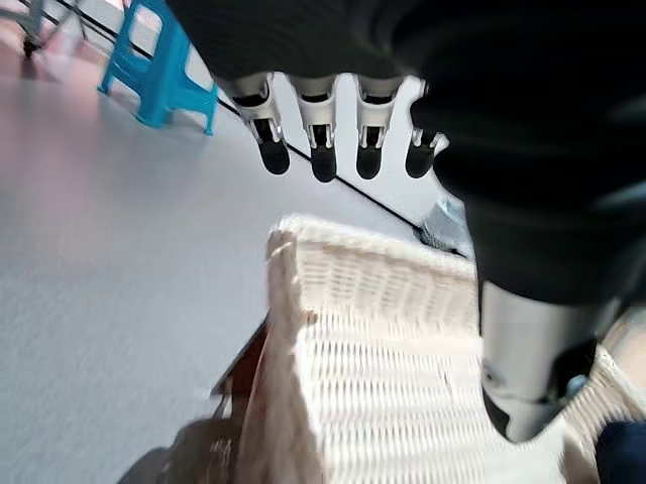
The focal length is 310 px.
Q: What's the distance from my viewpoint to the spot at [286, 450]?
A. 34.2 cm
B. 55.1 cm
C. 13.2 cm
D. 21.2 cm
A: C. 13.2 cm
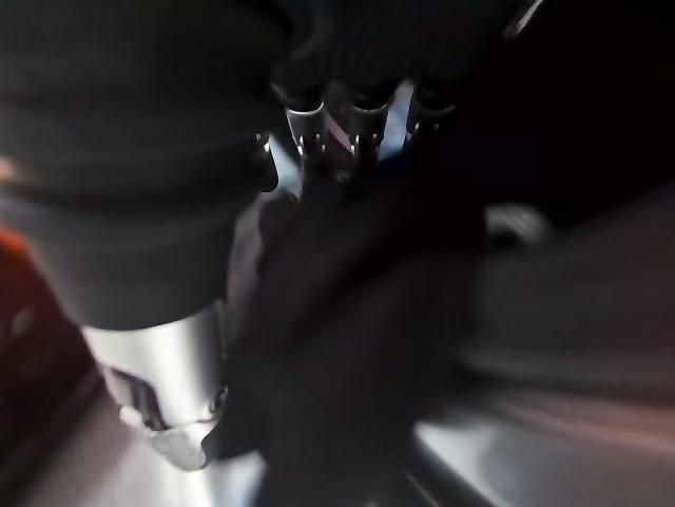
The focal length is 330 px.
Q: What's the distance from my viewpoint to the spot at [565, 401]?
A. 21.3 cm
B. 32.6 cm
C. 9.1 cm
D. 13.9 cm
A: C. 9.1 cm
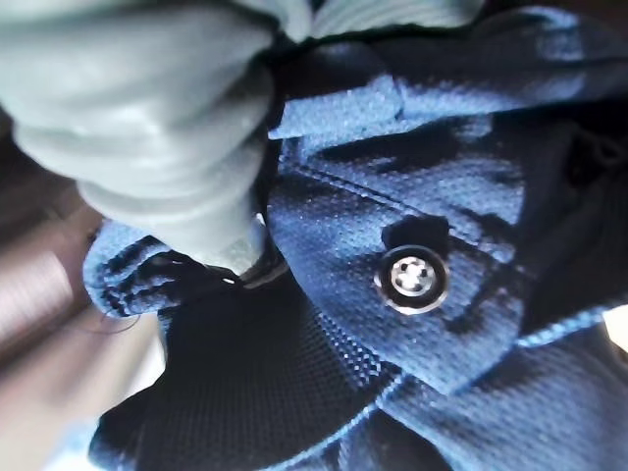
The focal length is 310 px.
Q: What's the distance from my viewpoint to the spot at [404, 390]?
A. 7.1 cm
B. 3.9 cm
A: A. 7.1 cm
